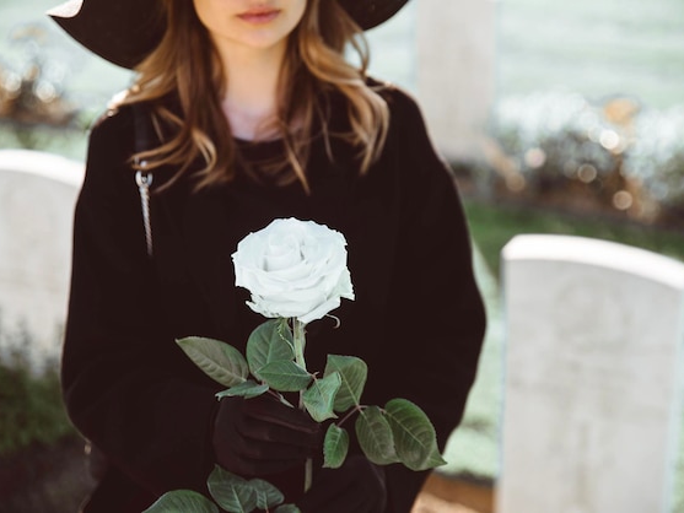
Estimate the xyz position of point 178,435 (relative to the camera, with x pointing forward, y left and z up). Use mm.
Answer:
(1749, 295, -322)

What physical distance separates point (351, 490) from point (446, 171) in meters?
0.71

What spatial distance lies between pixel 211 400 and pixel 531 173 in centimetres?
546

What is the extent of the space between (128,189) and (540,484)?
7.74 ft

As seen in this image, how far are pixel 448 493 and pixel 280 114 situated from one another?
2.52 meters

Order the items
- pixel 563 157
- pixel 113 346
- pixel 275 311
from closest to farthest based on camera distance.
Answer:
pixel 275 311 → pixel 113 346 → pixel 563 157

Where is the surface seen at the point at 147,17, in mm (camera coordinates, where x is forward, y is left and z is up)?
(2048, 410, 504)

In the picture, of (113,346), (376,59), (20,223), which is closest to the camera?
(113,346)

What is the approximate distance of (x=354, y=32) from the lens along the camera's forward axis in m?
2.15

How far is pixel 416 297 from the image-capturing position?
2035 mm

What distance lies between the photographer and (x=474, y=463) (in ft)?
14.1

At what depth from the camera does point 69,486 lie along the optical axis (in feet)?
13.2

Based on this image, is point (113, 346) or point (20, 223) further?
point (20, 223)

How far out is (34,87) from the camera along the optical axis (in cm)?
878

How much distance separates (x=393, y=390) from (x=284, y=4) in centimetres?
81

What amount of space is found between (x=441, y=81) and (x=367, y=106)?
17.7ft

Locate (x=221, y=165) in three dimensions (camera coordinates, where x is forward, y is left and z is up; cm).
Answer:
(192, 24, 18)

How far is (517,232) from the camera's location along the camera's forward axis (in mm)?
6473

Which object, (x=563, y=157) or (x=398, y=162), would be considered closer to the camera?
(x=398, y=162)

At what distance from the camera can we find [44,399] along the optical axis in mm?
4328

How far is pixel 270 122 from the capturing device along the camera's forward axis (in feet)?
6.62

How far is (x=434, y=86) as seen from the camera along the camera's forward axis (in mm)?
7317

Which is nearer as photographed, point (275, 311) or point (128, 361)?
point (275, 311)
